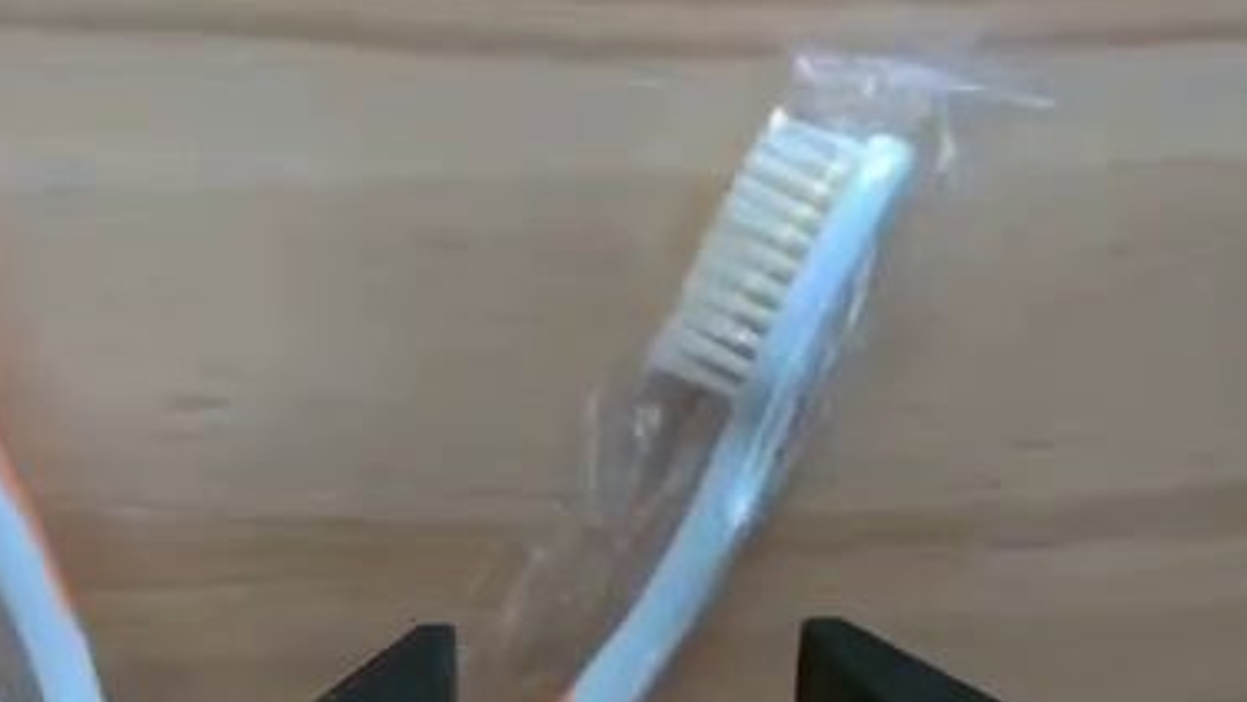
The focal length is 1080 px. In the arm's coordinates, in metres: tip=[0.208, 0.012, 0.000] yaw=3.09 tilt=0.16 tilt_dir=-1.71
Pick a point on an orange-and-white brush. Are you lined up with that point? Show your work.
Orange-and-white brush: pixel (703, 510)
Where the gripper would land: (629, 611)
Offset right in the picture ≈ 0.008 m
Offset up in the picture ≈ 0.011 m
Picture right, in the arm's axes = (cos(yaw), sin(yaw)) = (cos(3.09), sin(3.09)) = (-0.999, 0.052)
Picture up, in the arm's axes = (-sin(yaw), cos(yaw)) = (-0.052, -0.999)
Move = offset right × picture right + offset up × picture up = 0.008 × (-0.999, 0.052) + 0.011 × (-0.052, -0.999) = (-0.009, -0.011) m
Goal = tip + move = (0.208, 0.012) + (-0.009, -0.011) = (0.199, 0.001) m
Distance to move = √((-0.009)² + (-0.011)²) = 0.014 m
Lined up (within 0.02 m)? 0.014 < 0.02, so yes
